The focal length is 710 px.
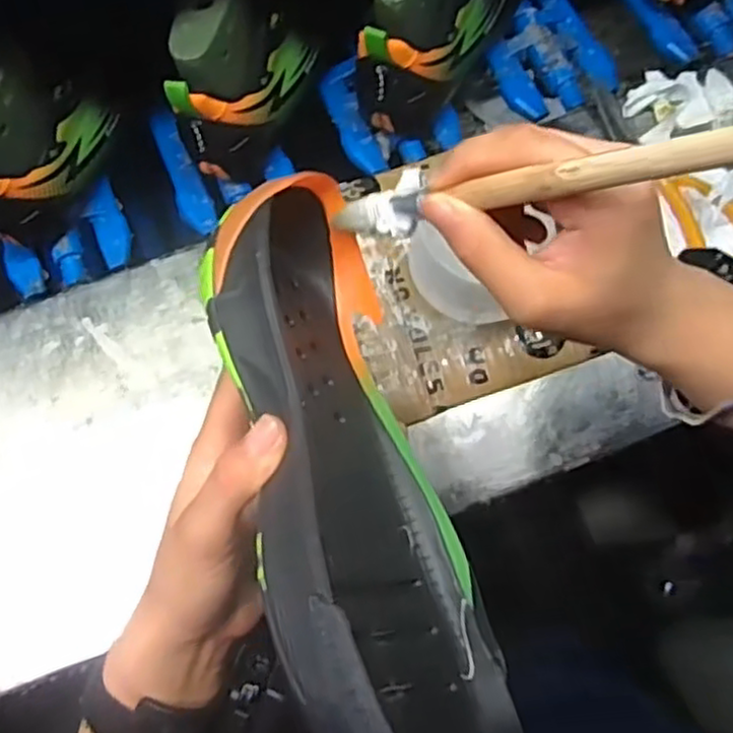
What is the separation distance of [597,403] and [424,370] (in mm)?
116

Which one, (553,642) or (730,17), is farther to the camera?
(730,17)

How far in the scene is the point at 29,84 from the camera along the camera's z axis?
439 mm

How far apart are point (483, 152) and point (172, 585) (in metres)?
0.196

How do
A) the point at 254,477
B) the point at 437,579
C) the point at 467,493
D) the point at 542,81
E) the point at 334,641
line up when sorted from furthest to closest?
the point at 542,81 → the point at 467,493 → the point at 437,579 → the point at 254,477 → the point at 334,641

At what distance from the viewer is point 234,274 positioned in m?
0.275

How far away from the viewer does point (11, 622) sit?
422 mm

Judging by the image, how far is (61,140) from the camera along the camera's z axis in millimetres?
474

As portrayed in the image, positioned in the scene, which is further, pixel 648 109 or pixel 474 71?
pixel 474 71

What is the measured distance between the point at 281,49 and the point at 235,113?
78 mm

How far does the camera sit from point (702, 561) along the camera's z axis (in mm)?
1176

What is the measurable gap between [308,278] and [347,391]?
0.060 metres

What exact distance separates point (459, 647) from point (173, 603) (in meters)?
0.109

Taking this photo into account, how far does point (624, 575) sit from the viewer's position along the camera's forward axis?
1.217 meters

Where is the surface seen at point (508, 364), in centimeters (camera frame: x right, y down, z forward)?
(9.1, -0.2, 48.6)

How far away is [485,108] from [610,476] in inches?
28.17

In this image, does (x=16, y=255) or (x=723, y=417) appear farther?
(x=16, y=255)

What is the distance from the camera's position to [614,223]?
0.246m

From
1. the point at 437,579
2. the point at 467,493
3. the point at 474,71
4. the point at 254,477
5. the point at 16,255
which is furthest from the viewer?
the point at 474,71

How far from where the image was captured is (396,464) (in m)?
0.306

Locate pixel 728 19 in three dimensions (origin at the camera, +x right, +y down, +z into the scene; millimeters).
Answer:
(304, -298, 644)

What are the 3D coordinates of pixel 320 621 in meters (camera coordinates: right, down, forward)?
(-0.014, 0.072, 0.202)

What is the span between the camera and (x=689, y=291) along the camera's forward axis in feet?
0.964
